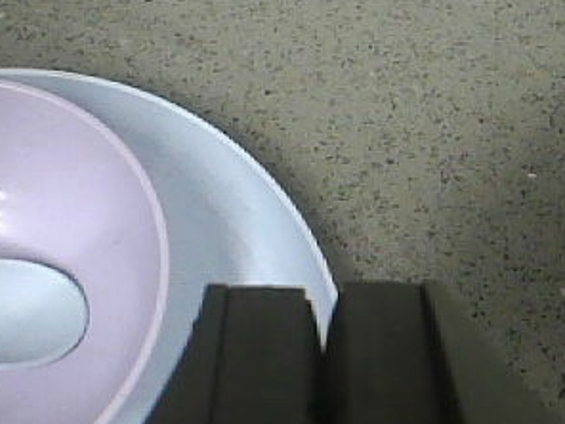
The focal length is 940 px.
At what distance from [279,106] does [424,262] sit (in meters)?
0.086

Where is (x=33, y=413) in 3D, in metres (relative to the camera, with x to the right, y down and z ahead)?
(-0.075, 0.060, 0.300)

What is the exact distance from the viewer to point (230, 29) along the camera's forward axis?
39.6 centimetres

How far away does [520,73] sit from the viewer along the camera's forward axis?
1.310 feet

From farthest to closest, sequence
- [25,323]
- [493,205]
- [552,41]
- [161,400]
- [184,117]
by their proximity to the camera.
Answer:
[552,41]
[493,205]
[184,117]
[25,323]
[161,400]

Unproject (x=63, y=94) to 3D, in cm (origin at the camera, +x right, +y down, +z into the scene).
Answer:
(-7.8, -4.2, 34.1)

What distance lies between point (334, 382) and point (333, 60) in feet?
1.010

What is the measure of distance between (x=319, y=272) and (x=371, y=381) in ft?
0.718

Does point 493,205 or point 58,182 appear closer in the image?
point 58,182

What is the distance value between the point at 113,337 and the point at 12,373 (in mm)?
34

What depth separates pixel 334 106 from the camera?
38.2 centimetres

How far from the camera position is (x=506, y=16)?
414 millimetres

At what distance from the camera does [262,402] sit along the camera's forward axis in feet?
0.297

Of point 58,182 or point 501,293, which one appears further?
point 501,293

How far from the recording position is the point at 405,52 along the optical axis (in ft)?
1.310

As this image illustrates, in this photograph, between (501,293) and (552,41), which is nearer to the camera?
(501,293)

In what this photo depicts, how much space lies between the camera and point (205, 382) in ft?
0.306

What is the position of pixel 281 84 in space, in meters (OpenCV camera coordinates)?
(0.000, -0.052, 0.385)

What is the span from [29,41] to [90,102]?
0.208 ft

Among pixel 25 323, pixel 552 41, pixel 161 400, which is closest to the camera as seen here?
pixel 161 400

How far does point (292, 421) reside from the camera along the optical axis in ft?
0.289

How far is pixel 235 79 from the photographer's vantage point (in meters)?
0.384

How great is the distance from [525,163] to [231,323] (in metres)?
0.295
